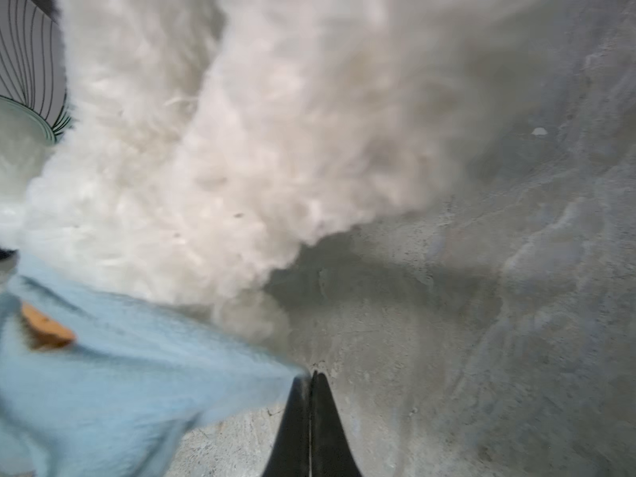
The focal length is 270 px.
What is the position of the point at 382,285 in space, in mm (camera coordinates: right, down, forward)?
(48, 33, 203)

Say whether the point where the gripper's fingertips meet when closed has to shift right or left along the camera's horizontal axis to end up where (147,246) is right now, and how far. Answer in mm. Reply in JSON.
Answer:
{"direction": "left", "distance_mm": 50}

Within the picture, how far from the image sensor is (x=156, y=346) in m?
0.093

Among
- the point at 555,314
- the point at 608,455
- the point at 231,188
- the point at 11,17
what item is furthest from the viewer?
the point at 11,17

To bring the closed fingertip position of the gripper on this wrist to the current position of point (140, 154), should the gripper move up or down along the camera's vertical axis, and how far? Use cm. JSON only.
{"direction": "up", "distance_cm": 7.4}

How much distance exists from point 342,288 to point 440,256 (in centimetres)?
7.5

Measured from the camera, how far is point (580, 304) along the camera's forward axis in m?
0.156

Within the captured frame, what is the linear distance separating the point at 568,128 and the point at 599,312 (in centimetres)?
12.4

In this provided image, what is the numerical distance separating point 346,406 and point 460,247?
12.8 centimetres

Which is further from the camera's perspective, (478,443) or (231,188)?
(478,443)

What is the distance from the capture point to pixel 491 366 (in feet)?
0.525

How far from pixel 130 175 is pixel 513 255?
211 mm

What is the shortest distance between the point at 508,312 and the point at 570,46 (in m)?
0.216

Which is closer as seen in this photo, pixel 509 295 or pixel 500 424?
pixel 500 424

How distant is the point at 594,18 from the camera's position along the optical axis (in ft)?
0.734

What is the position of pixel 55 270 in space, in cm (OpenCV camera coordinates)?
(-9.5, 1.1, 9.4)

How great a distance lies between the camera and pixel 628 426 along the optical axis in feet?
0.432

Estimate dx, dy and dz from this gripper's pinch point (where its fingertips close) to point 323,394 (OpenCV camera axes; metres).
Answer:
(0.005, -0.007, -0.016)

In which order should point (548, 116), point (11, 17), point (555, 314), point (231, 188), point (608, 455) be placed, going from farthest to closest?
point (11, 17) > point (548, 116) > point (555, 314) > point (608, 455) > point (231, 188)

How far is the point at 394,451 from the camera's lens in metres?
0.161

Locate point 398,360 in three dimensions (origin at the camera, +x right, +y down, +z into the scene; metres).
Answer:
(0.052, 0.075, 0.179)

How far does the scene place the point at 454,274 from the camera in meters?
0.187

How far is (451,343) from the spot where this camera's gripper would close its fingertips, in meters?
0.117

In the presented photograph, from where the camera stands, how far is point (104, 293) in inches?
3.63

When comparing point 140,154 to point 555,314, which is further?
point 555,314

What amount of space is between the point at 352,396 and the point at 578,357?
0.126m

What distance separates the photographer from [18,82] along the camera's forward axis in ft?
1.721
